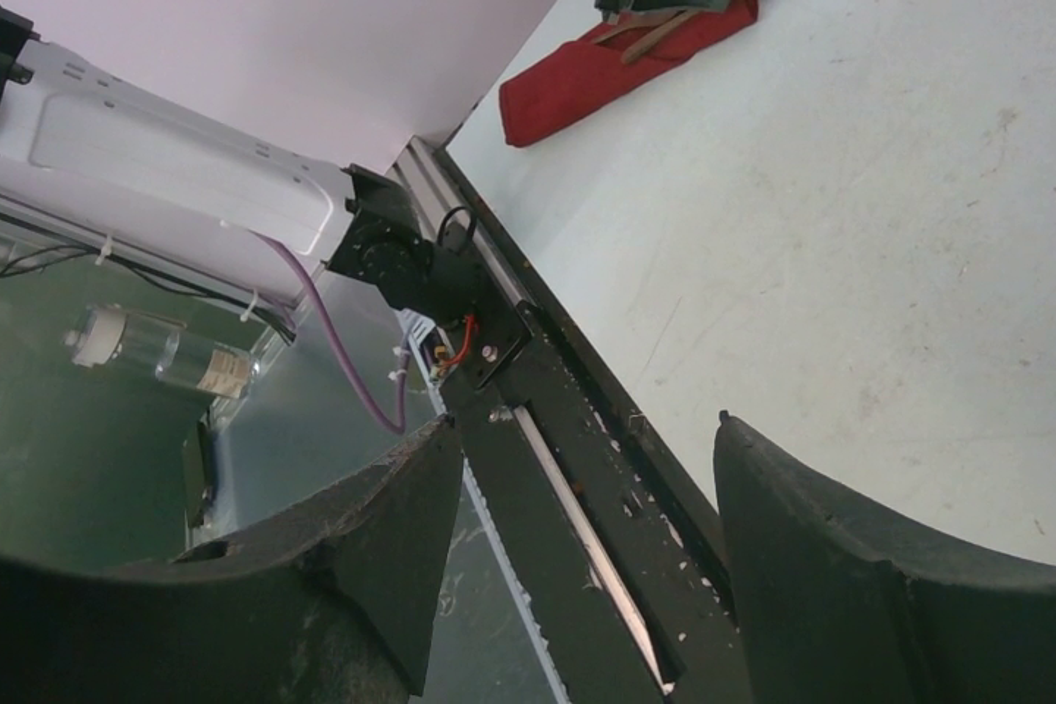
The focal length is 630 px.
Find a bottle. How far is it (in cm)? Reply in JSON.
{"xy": [132, 341], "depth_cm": 75.5}
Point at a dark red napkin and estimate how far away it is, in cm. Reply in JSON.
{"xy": [577, 79], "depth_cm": 57.2}
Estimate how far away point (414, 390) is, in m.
0.61
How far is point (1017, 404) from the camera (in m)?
0.29
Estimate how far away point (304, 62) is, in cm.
69.3
